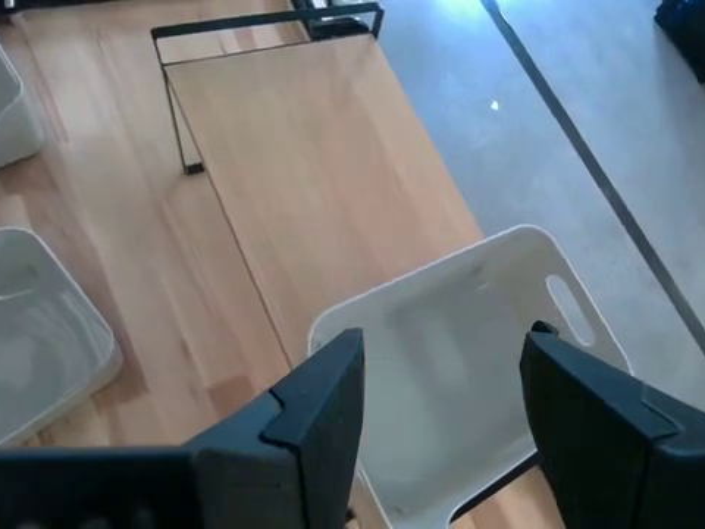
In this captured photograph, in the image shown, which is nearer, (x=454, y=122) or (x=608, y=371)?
(x=608, y=371)

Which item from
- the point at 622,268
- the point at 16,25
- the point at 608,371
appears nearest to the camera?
the point at 608,371

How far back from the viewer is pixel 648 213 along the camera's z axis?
204.7cm

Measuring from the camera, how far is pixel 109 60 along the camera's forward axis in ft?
1.853

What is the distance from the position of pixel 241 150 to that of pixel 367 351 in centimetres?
18.8

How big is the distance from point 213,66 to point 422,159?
7.62 inches

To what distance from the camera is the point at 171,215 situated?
0.517 metres

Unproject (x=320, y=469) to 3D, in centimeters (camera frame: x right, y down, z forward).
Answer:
(-0.4, 2.9, 6.8)

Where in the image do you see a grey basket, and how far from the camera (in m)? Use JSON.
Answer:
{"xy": [473, 346], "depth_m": 0.354}

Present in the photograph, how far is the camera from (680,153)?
2243mm

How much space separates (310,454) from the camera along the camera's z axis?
0.206 ft

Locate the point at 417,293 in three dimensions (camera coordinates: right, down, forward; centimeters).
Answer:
(4.8, 2.0, 34.1)

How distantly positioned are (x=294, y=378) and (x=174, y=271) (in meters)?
0.450

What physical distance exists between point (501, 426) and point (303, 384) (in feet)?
0.997

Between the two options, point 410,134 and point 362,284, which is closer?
point 362,284

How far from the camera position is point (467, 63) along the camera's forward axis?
2117 mm

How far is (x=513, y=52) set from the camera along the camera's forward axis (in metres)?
2.218

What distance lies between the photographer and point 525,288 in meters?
0.368
